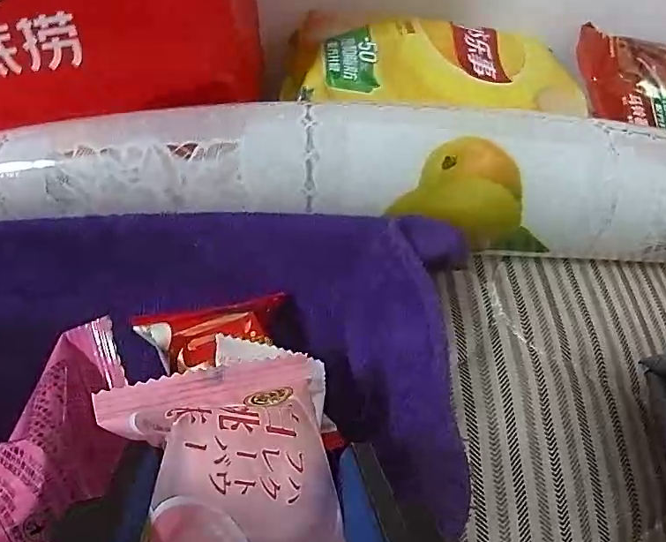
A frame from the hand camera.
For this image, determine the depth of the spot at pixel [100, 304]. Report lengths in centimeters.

Somewhere near 20.0cm.

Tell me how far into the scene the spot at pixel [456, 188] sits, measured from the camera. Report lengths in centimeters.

That's 19.4cm.

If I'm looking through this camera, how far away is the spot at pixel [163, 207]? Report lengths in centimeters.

Depth: 19.7cm.

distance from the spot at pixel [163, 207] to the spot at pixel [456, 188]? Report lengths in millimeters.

approx 109mm

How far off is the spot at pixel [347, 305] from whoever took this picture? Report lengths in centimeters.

Depth: 18.6cm.

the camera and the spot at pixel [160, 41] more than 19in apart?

nope

